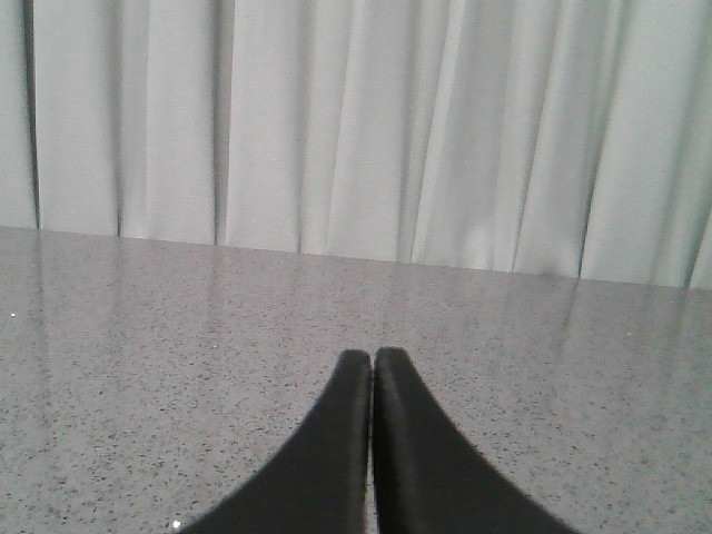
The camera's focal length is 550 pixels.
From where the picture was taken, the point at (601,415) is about 403 mm away.
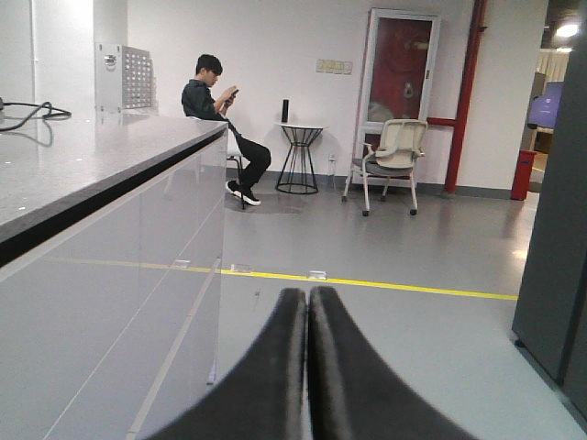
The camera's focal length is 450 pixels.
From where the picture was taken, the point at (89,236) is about 522 mm away.
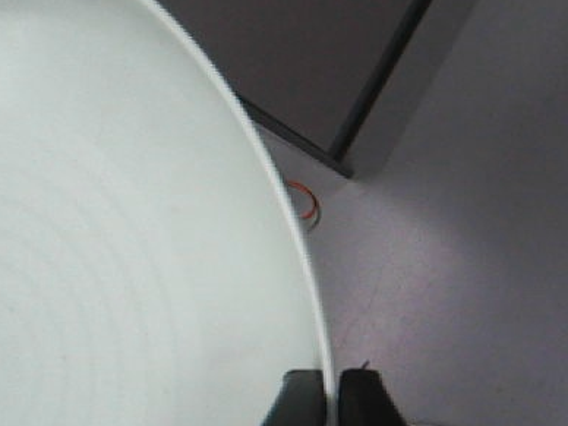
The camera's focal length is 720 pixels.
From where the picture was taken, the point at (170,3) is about 859 mm away.
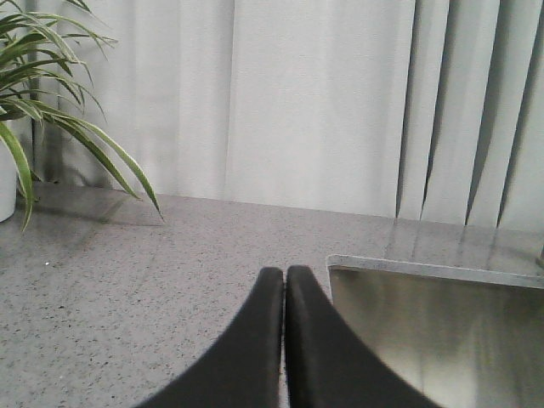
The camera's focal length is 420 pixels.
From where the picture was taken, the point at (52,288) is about 384 mm away.
